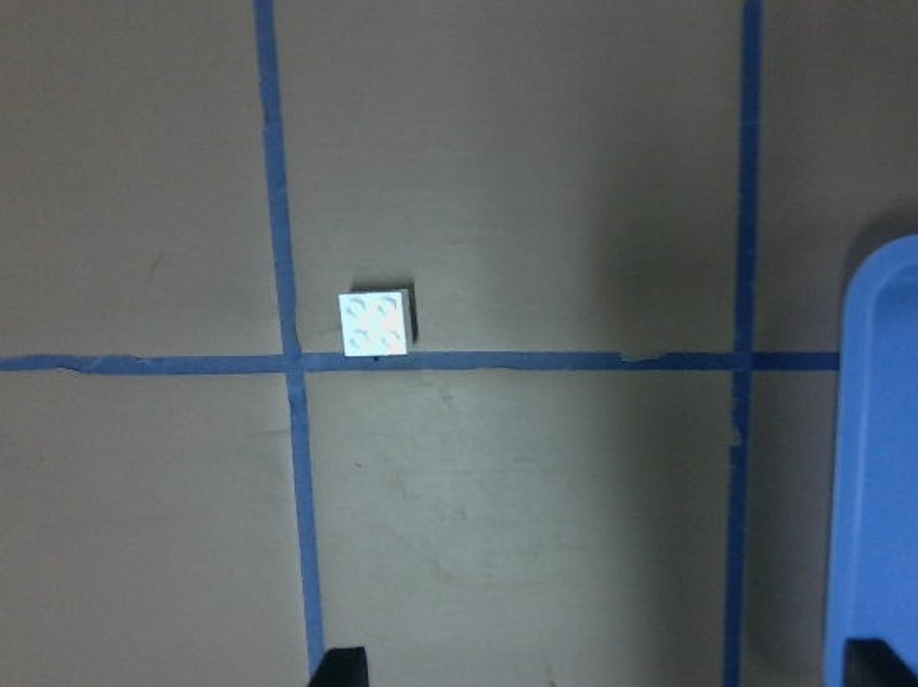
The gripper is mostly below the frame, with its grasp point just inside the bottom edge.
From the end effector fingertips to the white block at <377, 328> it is 0.268 metres.
